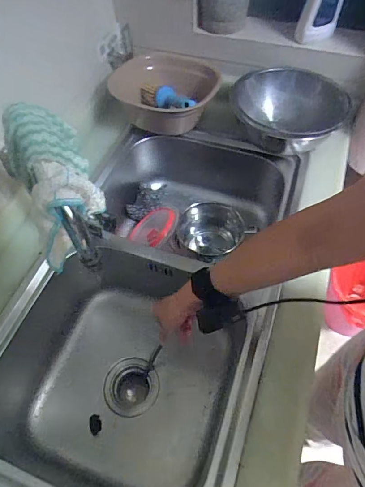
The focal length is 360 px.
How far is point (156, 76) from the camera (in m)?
0.762
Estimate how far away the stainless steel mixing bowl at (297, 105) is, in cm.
74.5
